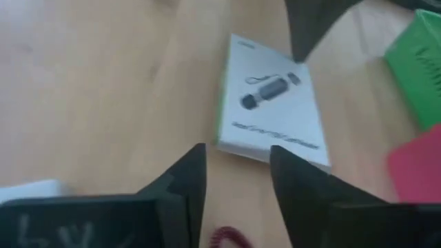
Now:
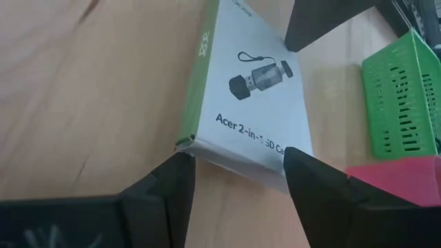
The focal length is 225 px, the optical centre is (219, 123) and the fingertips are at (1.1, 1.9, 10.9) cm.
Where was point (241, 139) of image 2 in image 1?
[252, 135]
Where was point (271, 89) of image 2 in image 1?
[278, 98]
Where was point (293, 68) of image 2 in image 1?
[302, 77]
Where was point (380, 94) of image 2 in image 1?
[411, 75]
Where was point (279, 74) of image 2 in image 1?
[285, 85]
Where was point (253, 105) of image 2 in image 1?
[263, 111]
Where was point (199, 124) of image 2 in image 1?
[222, 129]
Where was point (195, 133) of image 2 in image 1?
[220, 135]
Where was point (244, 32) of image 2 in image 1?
[252, 60]
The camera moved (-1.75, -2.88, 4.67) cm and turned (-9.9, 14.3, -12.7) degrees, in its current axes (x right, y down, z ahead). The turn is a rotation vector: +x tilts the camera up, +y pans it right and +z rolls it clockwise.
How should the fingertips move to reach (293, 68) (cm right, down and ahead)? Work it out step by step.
Same point in image 1: (302, 77)
Lens distortion: small
Corrected for the turn = (302, 77) rotated by (9.9, -14.3, 12.7) degrees = (257, 52)
Parallax in x = 257 - 293 = -36 px
Pixels from centre = 257 - 219 = 38 px
Depth = (focal length × move right - pixels from centre × move ahead) / parallax = (225 × (-1.75) - 38 × 4.67) / (-36) = (-393.75 - 177.46) / (-36) = -571.21 / (-36) = 15.9 cm
Right of the camera = (x - centre x) × depth / focal length = (293 - 219) × 15.9 / 225 = 5.2 cm
Down from the camera = (y - centre y) × depth / focal length = (68 - 123) × 15.9 / 225 = -3.9 cm
Offset = (right, down, depth) - fingertips = (5.2, -3.9, 15.9) - (1.1, 1.9, 10.9) = (4.1, -5.8, 5.0) cm
Would closing now pinch that exact spot? no
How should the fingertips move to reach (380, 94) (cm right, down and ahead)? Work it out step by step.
Same point in image 1: (411, 75)
Lens distortion: small
Corrected for the turn = (411, 75) rotated by (9.9, -14.3, 12.7) degrees = (343, 77)
Parallax in x = 343 - 380 = -37 px
Pixels from centre = 343 - 219 = 124 px
Depth = (focal length × move right - pixels from centre × move ahead) / parallax = (225 × (-1.75) - 124 × 4.67) / (-37) = (-393.75 - 579.08) / (-37) = -972.83 / (-37) = 26.3 cm
Right of the camera ≈ 19.0 cm
Down from the camera ≈ -3.4 cm
Offset = (right, down, depth) - fingertips = (19.0, -3.4, 26.3) - (1.1, 1.9, 10.9) = (17.9, -5.3, 15.4) cm
Would closing now pinch that exact spot? no
